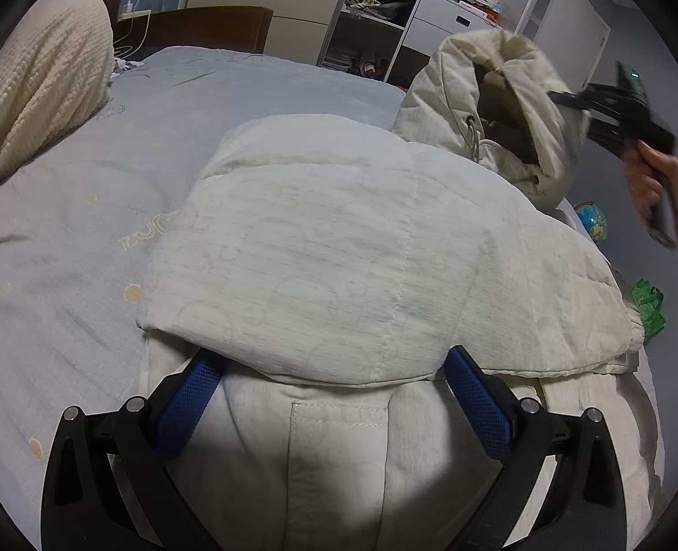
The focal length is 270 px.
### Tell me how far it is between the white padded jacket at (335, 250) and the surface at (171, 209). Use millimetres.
~145 mm

